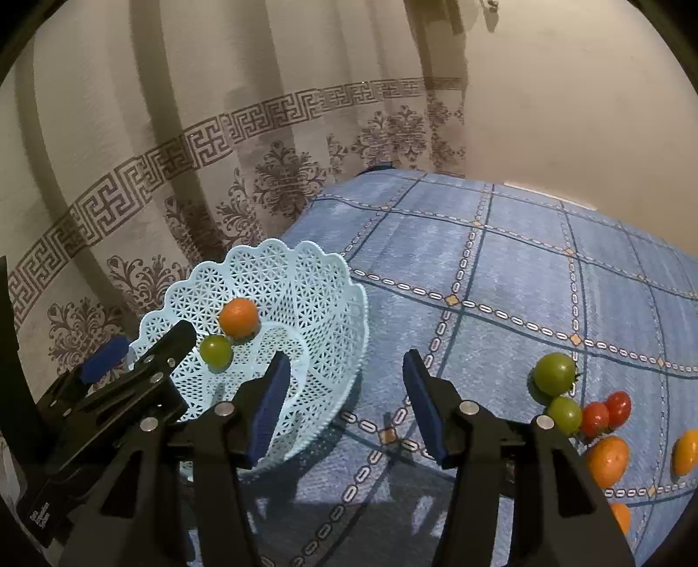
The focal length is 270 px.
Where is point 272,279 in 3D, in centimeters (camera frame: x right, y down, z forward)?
(-7.3, -0.9, 25.7)

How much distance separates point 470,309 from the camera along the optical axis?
21.7 cm

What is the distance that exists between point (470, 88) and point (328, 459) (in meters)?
1.108

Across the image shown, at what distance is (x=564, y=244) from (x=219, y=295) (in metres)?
0.409

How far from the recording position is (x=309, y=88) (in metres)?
0.318

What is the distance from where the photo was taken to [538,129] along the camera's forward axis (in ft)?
2.121

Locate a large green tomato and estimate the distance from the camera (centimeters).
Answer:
(556, 374), 13.7 centimeters

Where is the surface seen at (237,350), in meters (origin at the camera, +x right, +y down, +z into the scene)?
(-0.100, 0.057, 0.230)

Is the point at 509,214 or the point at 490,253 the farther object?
the point at 509,214

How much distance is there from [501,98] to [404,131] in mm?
517

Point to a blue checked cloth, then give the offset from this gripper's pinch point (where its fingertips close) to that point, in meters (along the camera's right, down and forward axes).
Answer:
(502, 270), offset (0.156, -0.055, 0.110)

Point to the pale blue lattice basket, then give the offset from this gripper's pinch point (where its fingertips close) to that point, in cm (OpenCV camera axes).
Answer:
(315,314), offset (-2.8, -1.4, 10.2)

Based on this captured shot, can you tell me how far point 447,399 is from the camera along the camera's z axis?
8.3cm

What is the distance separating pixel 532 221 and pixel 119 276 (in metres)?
0.496

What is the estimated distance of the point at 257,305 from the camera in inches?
10.17

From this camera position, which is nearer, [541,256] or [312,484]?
[312,484]

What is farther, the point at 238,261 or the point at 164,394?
the point at 238,261

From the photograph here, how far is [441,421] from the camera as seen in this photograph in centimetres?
7.3

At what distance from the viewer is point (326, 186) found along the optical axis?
0.423m

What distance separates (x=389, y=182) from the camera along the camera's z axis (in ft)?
1.398
